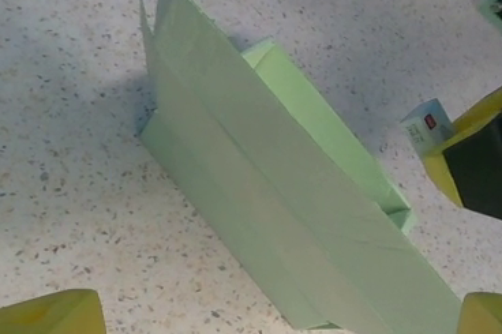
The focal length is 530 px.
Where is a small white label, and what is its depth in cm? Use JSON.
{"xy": [429, 127], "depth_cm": 33.1}
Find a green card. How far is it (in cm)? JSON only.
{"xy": [298, 199], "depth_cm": 17.4}
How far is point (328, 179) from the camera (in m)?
0.156
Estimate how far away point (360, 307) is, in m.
0.194
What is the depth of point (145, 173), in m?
0.310
